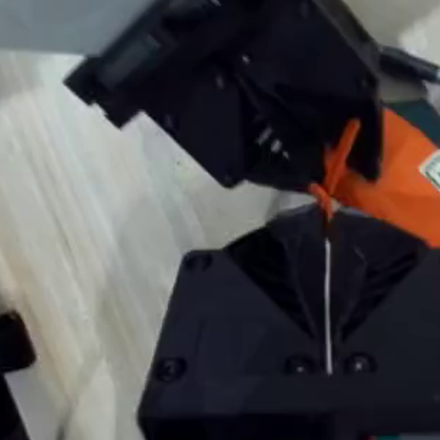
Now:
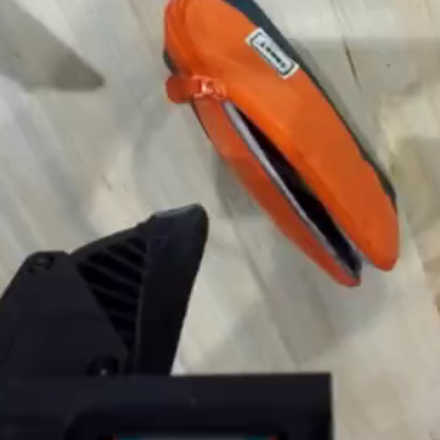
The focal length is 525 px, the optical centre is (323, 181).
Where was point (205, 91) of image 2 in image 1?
hidden
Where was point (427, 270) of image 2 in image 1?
out of view
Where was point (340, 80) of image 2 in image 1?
out of view
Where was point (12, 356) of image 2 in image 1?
on the gripper
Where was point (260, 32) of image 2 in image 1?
out of view
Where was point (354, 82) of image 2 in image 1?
out of view
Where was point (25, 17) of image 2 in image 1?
hidden
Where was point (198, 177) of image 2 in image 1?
hidden
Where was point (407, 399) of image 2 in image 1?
out of view
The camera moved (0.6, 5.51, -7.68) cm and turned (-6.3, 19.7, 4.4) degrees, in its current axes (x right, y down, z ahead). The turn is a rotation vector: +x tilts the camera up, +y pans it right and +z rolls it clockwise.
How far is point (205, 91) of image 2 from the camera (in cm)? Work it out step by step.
Match in image 1: hidden, so can't triangulate
Estimated depth ≈ 29.8 cm
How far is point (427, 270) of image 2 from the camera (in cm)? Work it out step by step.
Match in image 1: out of view, so can't triangulate
Estimated depth ≈ 45.2 cm
